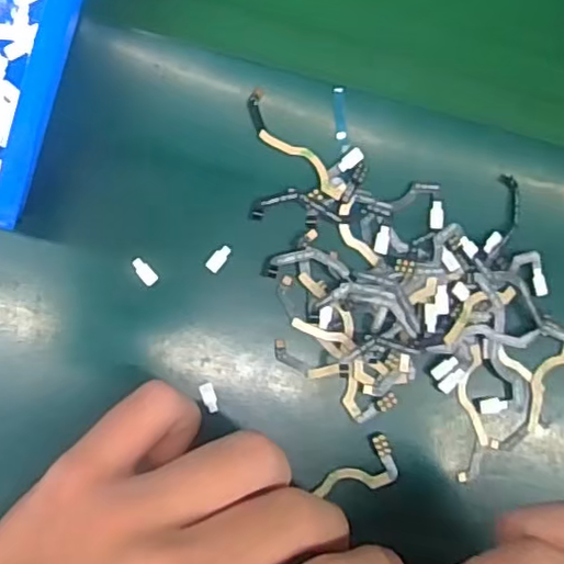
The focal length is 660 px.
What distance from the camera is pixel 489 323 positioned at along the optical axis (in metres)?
0.27

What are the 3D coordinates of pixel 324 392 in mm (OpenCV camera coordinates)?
(14, 40, 253)

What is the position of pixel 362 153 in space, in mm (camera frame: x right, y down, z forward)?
(28, -49, 257)

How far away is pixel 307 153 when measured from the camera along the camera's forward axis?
9.92 inches

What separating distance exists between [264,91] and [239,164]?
0.03m

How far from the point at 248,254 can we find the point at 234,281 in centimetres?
1.1

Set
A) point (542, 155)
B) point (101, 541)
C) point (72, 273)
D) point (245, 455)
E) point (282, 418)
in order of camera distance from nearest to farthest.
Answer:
1. point (101, 541)
2. point (245, 455)
3. point (72, 273)
4. point (282, 418)
5. point (542, 155)

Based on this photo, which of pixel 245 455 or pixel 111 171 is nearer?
pixel 245 455

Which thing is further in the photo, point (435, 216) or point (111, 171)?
point (435, 216)

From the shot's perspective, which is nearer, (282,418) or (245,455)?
(245,455)

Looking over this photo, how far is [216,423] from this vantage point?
0.24 m

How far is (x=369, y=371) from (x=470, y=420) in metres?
0.04

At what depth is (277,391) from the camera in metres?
0.25

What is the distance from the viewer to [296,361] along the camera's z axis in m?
0.25

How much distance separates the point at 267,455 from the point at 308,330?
64 mm

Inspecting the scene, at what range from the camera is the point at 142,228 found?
0.23m

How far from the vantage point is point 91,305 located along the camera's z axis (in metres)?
0.23

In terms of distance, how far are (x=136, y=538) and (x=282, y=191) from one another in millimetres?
131

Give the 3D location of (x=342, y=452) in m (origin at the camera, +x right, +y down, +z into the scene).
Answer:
(0.020, 0.063, 0.254)

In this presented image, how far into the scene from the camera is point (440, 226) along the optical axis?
0.27m

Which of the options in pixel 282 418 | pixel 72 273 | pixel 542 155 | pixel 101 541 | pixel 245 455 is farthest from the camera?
pixel 542 155

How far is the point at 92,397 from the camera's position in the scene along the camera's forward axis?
0.750 ft

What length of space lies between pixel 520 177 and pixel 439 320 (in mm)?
67
